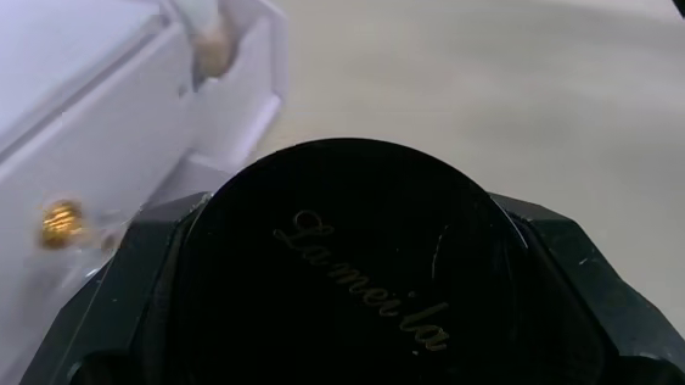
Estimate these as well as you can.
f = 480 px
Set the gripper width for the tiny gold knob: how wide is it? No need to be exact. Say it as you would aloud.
one centimetre

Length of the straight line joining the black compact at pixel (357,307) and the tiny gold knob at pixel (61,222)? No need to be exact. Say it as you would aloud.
nine centimetres

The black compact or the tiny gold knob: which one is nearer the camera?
the black compact

